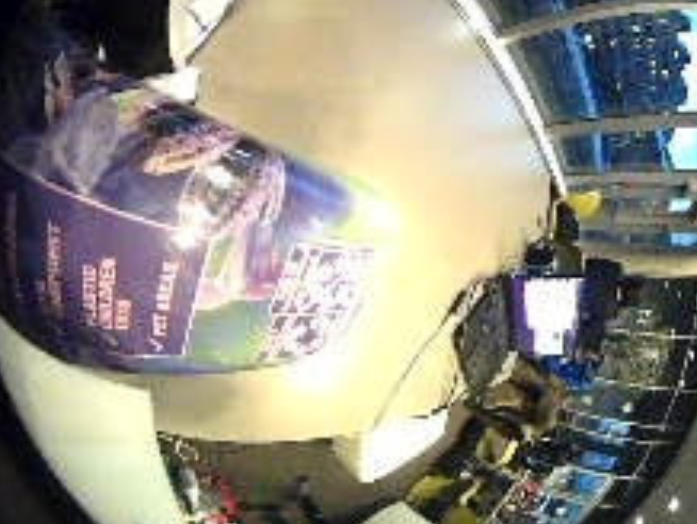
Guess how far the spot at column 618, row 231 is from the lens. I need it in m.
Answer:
2.214 m
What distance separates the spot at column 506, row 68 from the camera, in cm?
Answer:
112.3 cm
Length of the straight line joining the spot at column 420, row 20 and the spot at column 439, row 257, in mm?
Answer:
479 mm
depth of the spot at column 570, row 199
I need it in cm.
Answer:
160.6 cm
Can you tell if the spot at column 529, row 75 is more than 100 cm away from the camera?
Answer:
yes
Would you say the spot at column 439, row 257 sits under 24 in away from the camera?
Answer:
yes
